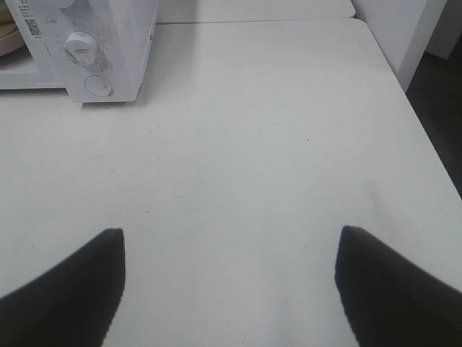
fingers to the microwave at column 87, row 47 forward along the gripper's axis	0.357 m
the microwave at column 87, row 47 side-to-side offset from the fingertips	0.164 m to the left
